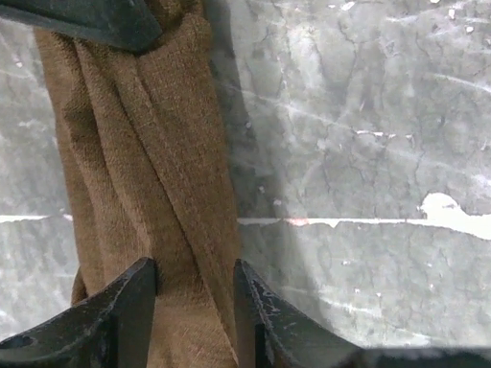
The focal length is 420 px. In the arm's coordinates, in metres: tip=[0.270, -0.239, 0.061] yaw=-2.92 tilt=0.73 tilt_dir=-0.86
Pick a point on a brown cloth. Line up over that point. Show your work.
Brown cloth: pixel (139, 123)
Where the gripper would land: (219, 245)
Gap right in the picture ≈ -0.032 m
Gap up in the picture ≈ 0.048 m
Picture right, in the arm's axes = (cos(yaw), sin(yaw)) = (cos(-2.92), sin(-2.92)) = (-0.976, -0.220)
Picture up, in the arm's axes = (-sin(yaw), cos(yaw)) = (0.220, -0.976)
Move = gap right · picture right + gap up · picture up = -0.032 · (-0.976, -0.220) + 0.048 · (0.220, -0.976) = (0.042, -0.040) m
New position = tip + move = (0.270, -0.239) + (0.042, -0.040) = (0.312, -0.279) m
Length of the move = √(0.042² + (-0.040)²) = 0.058 m
Lined up already (within 0.02 m)? 0.058 ≥ 0.02, so no
